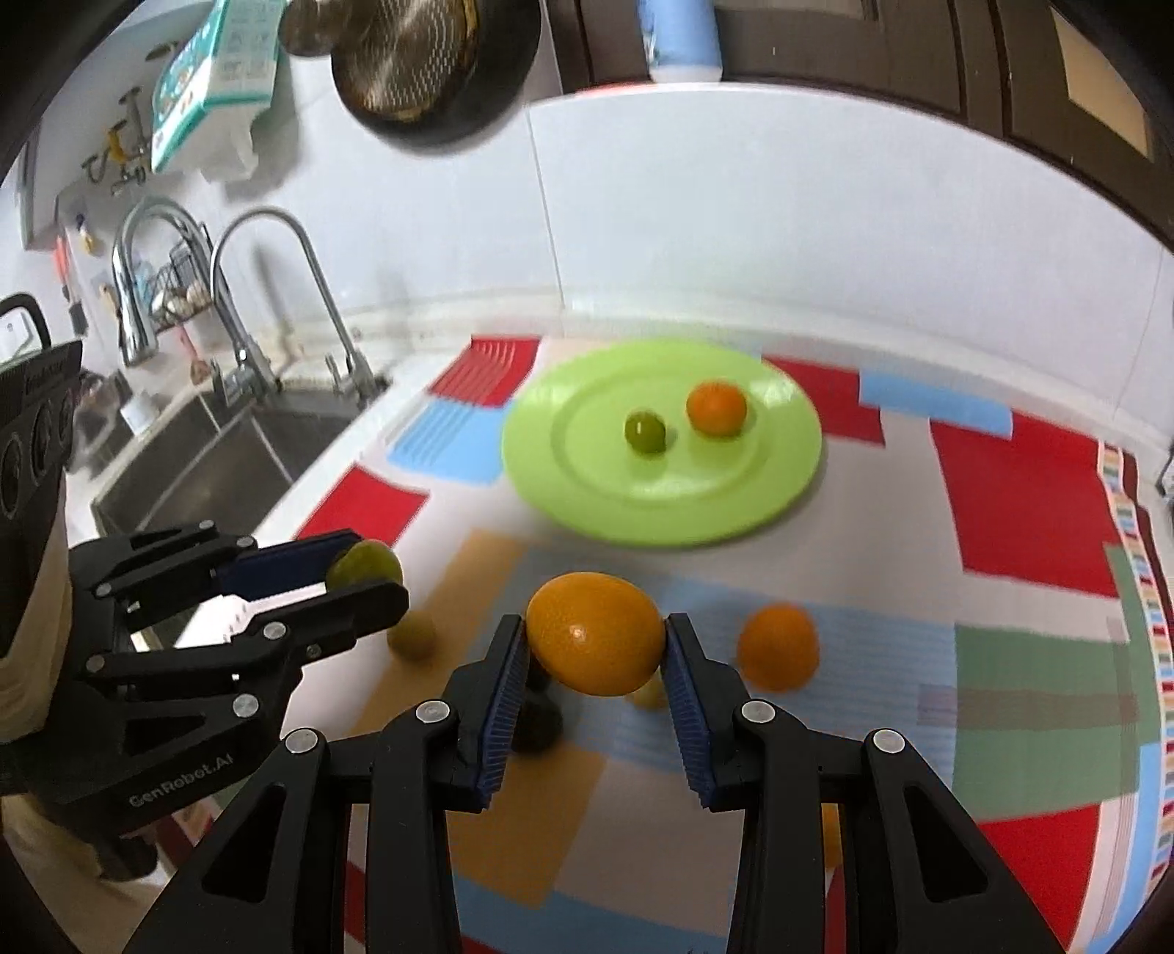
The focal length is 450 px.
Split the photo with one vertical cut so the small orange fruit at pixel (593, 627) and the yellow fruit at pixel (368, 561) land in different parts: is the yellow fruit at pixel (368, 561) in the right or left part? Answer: left
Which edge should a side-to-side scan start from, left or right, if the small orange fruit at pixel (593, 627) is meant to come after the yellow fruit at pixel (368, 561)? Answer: left
